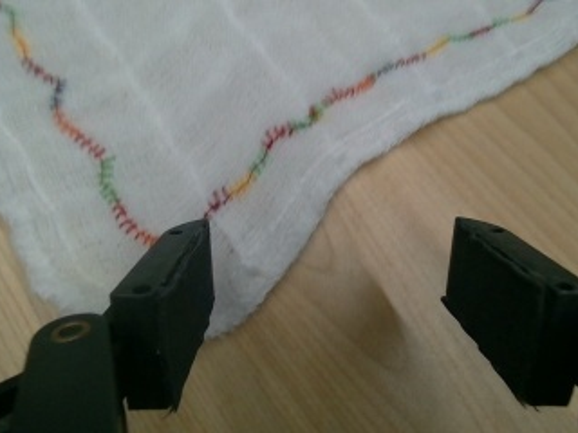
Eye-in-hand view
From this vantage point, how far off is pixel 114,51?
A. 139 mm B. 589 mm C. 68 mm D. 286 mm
A
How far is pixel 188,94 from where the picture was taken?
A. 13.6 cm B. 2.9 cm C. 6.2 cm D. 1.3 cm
A
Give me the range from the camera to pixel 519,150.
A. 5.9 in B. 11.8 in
A
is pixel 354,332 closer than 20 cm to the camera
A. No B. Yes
B
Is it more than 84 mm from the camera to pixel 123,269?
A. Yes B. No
A
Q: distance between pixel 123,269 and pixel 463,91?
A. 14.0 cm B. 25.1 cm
A
